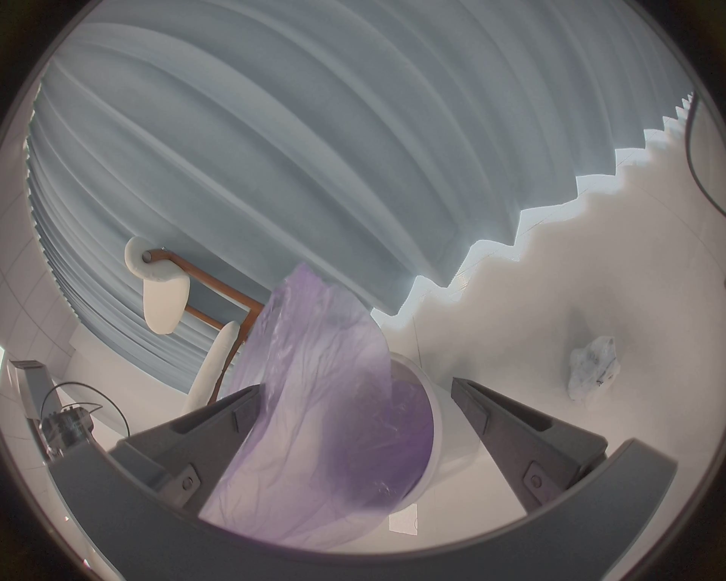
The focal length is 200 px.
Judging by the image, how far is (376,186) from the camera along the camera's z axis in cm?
36.2

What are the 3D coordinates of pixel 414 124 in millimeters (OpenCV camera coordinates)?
(101, -327, 303)

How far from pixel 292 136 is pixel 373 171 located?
0.575 ft

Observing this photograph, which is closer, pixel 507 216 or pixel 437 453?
pixel 437 453

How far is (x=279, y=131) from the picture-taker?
31.5 centimetres

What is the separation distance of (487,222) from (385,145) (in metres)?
0.316

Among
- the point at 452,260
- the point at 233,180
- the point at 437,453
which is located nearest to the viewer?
the point at 437,453

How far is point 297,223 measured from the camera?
43.6 cm

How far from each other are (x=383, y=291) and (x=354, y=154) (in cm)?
36.4

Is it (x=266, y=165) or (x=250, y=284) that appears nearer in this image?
(x=266, y=165)

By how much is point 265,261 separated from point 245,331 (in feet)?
0.711

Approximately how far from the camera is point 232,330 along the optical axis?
465mm

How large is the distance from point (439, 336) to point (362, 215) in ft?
1.135

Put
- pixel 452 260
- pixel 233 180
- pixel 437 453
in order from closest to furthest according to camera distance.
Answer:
pixel 437 453, pixel 233 180, pixel 452 260

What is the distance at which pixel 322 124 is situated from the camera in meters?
0.293

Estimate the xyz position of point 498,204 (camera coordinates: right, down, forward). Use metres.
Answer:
(0.328, -0.210, 0.388)

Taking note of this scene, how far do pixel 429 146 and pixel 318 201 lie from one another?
0.281m

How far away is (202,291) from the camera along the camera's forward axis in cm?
58.2

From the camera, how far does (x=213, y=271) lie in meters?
0.459

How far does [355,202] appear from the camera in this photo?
0.417 m

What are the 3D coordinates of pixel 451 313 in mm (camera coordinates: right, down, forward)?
(219, 54, 455)

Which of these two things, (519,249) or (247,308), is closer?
(519,249)

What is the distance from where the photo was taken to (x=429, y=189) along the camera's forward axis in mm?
412
